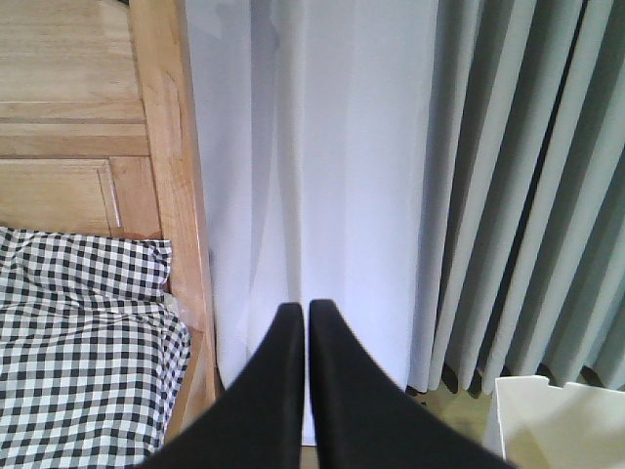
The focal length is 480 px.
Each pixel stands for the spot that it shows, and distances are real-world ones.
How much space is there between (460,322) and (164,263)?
772mm

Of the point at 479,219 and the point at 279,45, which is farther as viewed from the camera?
the point at 479,219

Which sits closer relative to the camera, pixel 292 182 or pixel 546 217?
pixel 292 182

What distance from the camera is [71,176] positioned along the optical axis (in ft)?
2.522

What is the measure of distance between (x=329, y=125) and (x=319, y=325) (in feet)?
2.448

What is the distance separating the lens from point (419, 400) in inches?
50.21

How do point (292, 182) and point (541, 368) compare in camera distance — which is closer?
point (292, 182)

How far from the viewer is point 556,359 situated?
1.290m

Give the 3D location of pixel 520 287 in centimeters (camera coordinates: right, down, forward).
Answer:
(50.0, 16.8, 110.7)

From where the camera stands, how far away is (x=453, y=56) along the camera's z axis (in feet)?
2.863

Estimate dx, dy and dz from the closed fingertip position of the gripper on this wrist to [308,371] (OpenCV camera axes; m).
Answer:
(0.001, 0.005, -0.013)

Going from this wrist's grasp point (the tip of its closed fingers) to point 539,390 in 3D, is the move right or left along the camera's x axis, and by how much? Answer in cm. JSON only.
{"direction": "right", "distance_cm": 36.3}

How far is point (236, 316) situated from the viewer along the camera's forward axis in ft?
3.174

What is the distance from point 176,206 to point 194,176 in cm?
5.8

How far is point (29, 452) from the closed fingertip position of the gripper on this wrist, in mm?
581

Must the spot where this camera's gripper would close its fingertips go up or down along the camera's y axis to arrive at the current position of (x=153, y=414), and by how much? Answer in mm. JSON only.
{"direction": "down", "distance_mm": 223}

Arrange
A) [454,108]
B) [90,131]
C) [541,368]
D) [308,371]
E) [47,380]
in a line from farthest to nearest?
[541,368] > [454,108] > [90,131] > [47,380] > [308,371]

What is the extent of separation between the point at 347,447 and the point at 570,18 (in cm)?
97.3

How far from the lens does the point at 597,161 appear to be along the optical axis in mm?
979

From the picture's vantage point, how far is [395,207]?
89.7cm

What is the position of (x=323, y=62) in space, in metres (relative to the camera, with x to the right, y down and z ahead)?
(0.036, -0.243, 0.776)

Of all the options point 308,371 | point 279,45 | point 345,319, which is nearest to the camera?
point 308,371

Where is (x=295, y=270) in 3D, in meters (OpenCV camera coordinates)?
(-0.011, 0.106, 0.906)

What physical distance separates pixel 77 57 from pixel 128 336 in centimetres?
40.1

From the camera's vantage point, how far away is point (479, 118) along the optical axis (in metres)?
0.937

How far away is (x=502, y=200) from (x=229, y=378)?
2.225 ft

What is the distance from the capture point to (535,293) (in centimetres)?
117.1
